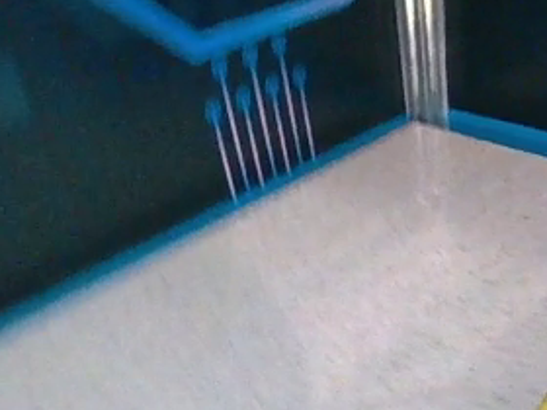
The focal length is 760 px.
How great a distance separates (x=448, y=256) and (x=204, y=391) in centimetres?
22.9

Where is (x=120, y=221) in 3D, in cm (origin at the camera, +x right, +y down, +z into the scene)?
(-13.6, 1.7, 71.9)

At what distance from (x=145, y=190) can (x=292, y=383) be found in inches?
11.18

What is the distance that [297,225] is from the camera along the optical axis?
27.64 inches

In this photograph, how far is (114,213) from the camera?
71.2 centimetres

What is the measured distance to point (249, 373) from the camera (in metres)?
0.530

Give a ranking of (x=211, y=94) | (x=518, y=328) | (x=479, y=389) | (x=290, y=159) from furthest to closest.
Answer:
(x=290, y=159) → (x=211, y=94) → (x=518, y=328) → (x=479, y=389)

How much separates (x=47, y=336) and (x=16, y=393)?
0.064 m

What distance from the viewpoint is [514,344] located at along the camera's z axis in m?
0.504

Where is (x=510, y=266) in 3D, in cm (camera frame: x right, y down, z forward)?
(18.9, 4.9, 58.5)

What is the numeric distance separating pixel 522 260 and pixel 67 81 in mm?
396

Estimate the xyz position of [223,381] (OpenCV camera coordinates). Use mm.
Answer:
(-33, 122, 527)

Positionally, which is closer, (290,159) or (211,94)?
(211,94)

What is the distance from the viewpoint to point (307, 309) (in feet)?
1.916

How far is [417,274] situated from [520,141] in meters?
0.293

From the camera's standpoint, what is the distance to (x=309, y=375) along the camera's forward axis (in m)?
0.516

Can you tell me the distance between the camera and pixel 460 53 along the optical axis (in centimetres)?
86.8

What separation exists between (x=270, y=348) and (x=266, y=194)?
279 mm

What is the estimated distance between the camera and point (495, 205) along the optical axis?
2.211ft

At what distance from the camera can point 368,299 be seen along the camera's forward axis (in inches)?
22.93

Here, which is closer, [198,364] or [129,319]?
[198,364]

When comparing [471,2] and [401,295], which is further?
[471,2]

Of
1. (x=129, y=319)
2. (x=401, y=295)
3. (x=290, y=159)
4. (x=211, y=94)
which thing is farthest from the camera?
(x=290, y=159)
